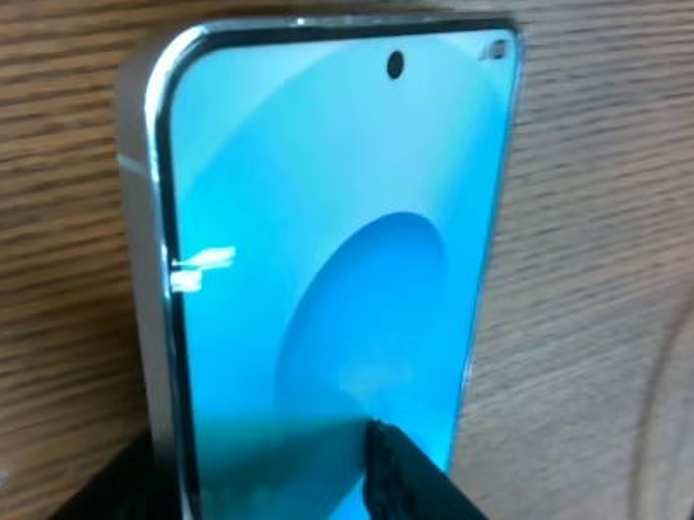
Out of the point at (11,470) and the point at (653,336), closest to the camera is the point at (11,470).
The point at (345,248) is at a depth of 8.4 cm.
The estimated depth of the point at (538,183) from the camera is 12.4 cm.
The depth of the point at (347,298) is 8.8 cm.
